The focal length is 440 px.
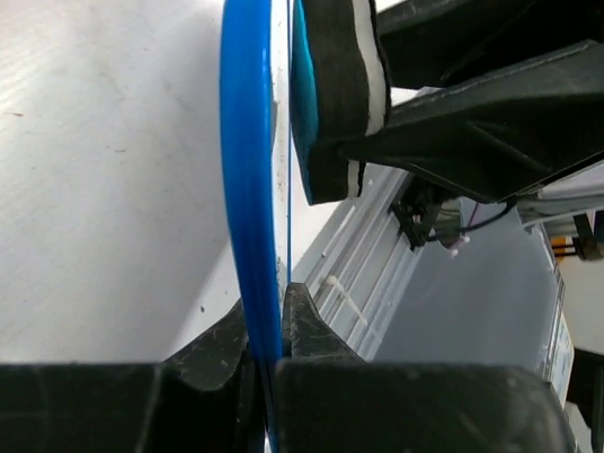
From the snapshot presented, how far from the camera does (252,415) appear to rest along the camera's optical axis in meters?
0.09

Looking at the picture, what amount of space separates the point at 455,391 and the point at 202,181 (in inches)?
11.68

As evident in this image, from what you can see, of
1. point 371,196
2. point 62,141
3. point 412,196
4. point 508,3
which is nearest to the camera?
point 508,3

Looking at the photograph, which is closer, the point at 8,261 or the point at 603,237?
the point at 8,261

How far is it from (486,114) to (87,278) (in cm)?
22.1

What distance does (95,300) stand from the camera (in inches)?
9.82

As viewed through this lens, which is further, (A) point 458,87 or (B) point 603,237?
(B) point 603,237

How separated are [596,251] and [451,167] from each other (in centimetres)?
190.1

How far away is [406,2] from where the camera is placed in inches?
5.16

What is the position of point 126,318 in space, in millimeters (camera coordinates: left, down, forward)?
(105, 55, 262)

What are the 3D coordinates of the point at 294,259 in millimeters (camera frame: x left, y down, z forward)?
(6, 28, 375)

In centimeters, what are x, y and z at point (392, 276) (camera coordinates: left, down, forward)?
(-9.8, 5.5, 48.1)

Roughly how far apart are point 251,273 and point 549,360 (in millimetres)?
974

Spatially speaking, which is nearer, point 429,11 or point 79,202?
point 429,11

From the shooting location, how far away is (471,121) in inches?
5.10

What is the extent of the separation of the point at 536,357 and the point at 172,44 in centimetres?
80.9

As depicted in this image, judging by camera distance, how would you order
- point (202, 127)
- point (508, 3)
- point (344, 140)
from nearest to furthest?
point (344, 140) < point (508, 3) < point (202, 127)

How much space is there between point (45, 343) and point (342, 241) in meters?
0.27

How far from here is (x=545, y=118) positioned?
5.38 inches

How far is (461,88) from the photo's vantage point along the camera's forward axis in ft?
0.41

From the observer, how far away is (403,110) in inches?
4.88

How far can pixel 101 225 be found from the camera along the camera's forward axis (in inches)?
10.16

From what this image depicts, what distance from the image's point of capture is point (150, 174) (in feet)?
0.94
